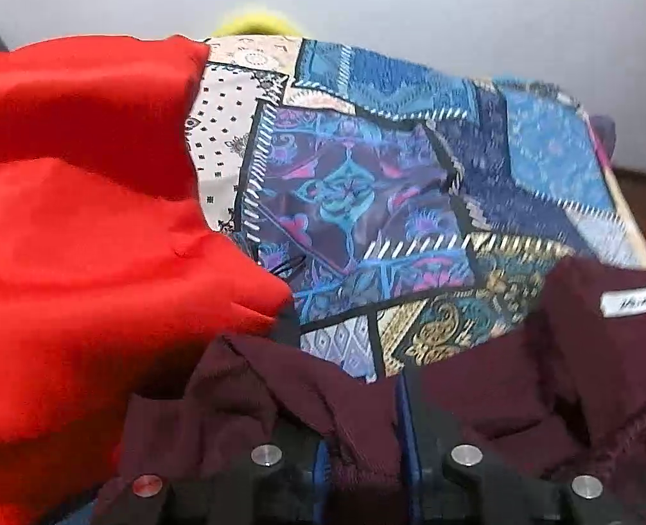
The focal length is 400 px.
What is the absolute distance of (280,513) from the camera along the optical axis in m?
0.06

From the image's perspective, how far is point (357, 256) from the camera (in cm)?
28.6

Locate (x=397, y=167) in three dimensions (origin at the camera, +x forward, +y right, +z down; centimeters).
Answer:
(37.1, 7.1, -9.2)

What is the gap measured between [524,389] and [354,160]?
27.8cm

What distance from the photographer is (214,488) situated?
0.06 metres

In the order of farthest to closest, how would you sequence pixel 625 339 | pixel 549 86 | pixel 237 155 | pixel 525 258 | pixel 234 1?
1. pixel 234 1
2. pixel 549 86
3. pixel 237 155
4. pixel 525 258
5. pixel 625 339

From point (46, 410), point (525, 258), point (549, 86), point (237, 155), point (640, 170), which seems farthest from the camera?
point (640, 170)

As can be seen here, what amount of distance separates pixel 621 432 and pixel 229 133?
1.342 feet

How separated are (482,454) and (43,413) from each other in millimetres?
110

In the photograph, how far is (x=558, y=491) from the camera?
0.194 feet

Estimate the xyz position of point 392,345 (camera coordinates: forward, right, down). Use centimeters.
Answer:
(24.1, 4.3, 5.2)

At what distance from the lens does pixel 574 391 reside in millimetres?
164

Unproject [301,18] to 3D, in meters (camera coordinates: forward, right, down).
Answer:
(1.039, -0.085, -0.740)

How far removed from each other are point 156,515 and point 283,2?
4.095 ft

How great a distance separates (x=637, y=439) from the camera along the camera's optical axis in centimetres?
13.7

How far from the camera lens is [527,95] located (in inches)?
20.55

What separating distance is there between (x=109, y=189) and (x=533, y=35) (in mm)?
1465

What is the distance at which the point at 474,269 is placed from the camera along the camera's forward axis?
0.823 feet

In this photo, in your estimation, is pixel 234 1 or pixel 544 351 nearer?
pixel 544 351

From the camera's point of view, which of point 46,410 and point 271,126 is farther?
point 271,126

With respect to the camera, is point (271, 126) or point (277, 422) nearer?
point (277, 422)

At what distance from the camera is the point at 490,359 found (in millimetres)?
191

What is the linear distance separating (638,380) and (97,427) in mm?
254
